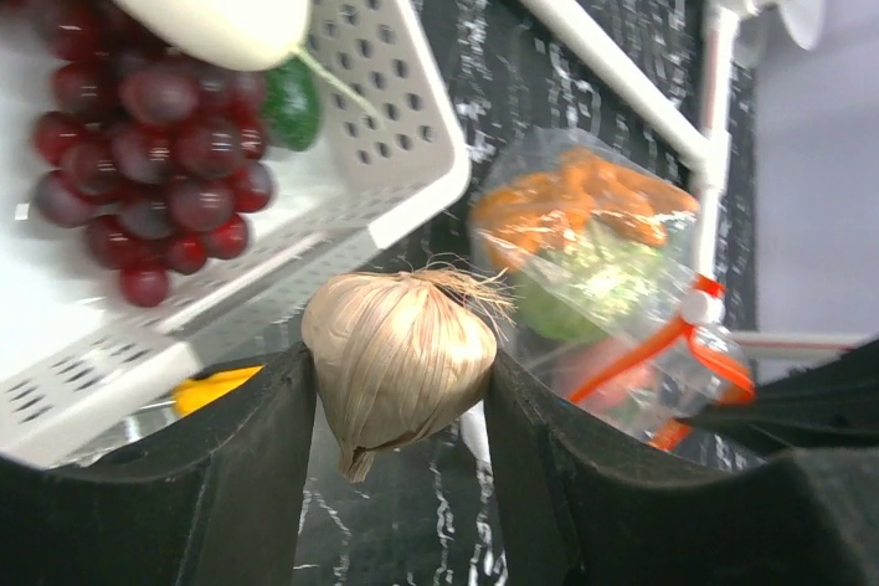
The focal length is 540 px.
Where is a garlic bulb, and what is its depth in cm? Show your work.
Location: (404, 349)
Edges: (317, 387), (494, 337)
Apparent span = sqrt((494 - 317)**2 + (387 - 337)**2) = 184 px
Physical span ~ 4.3 cm
Distance from the camera = focal length * physical span / apparent span = 540 * 4.3 / 184 = 12.6 cm
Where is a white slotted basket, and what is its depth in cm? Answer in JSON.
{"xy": [31, 361], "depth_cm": 20.2}
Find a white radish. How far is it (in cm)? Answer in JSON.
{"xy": [240, 27], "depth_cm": 14.2}
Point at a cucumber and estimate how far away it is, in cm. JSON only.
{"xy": [291, 111], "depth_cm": 23.5}
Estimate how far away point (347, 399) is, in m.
0.121
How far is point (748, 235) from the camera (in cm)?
67.7
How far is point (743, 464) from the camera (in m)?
0.653
